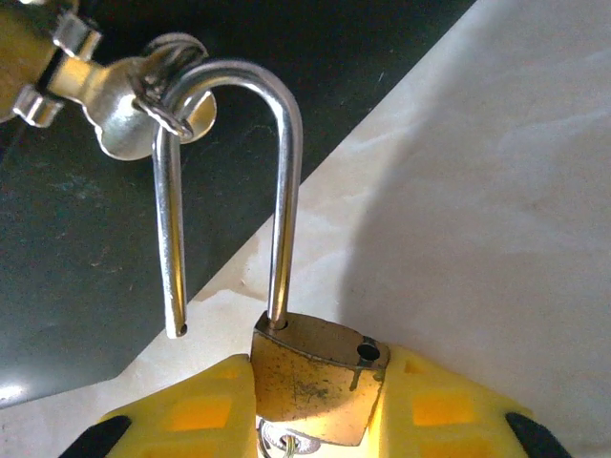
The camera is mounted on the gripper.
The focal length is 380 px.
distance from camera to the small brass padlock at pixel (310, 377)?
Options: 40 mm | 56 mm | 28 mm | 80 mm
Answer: 80 mm
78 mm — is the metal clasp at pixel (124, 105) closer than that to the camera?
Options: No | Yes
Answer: Yes
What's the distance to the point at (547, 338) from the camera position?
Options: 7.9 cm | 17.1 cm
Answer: 7.9 cm
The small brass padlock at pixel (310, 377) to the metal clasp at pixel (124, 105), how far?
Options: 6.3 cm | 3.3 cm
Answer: 6.3 cm
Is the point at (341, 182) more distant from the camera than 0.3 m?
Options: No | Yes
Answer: No
